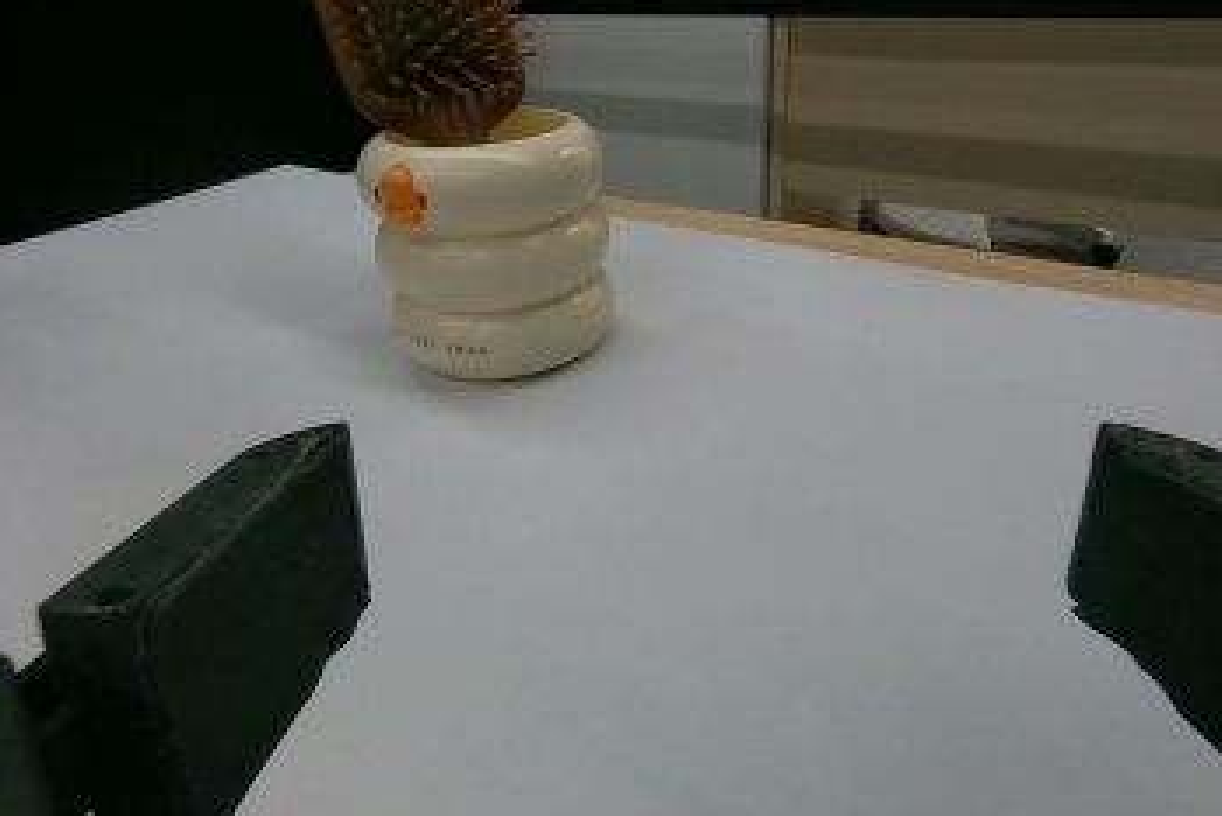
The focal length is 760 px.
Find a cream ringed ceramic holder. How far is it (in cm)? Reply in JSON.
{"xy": [491, 239], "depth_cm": 29.9}
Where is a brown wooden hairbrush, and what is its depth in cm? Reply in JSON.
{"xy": [421, 36], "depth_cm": 30.4}
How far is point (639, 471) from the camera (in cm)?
27.3
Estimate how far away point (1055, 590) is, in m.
0.215
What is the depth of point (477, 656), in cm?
20.5
